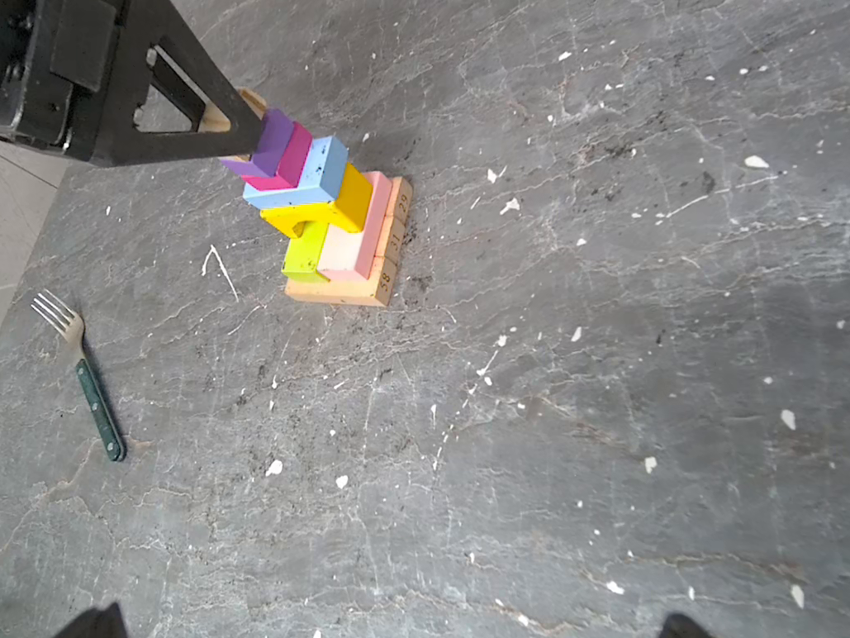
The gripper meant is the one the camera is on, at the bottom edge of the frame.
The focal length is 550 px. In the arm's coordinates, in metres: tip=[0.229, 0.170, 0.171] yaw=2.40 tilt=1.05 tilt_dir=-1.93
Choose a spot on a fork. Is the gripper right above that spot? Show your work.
Fork: at (87, 382)
Going straight down, the gripper lands at: (602, 623)
Offset right in the picture ≈ -0.386 m
Offset up in the picture ≈ 0.170 m
Picture right, in the arm's axes = (cos(yaw), sin(yaw)) = (cos(2.40), sin(2.40)) = (-0.737, 0.675)
Picture up, in the arm's axes = (-sin(yaw), cos(yaw)) = (-0.675, -0.737)
Move = offset right × picture right + offset up × picture up = -0.386 × (-0.737, 0.675) + 0.170 × (-0.675, -0.737) = (0.170, -0.386) m
Goal = tip + move = (0.229, 0.170) + (0.170, -0.386) = (0.399, -0.216) m
Length of the move = √(0.170² + (-0.386)²) = 0.422 m
Lined up (within 0.02 m)? 0.422 ≥ 0.02, so no
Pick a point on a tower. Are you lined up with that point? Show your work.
Tower: at (339, 210)
Going straight down, the gripper lands at: (602, 623)
Offset right in the picture ≈ -0.092 m
Offset up in the picture ≈ 0.187 m
Picture right, in the arm's axes = (cos(yaw), sin(yaw)) = (cos(2.40), sin(2.40)) = (-0.737, 0.675)
Picture up, in the arm's axes = (-sin(yaw), cos(yaw)) = (-0.675, -0.737)
Move = offset right × picture right + offset up × picture up = -0.092 × (-0.737, 0.675) + 0.187 × (-0.675, -0.737) = (-0.058, -0.200) m
Goal = tip + move = (0.229, 0.170) + (-0.058, -0.200) = (0.171, -0.030) m
Length of the move = √((-0.058)² + (-0.200)²) = 0.208 m
Lined up (within 0.02 m)? 0.208 ≥ 0.02, so no
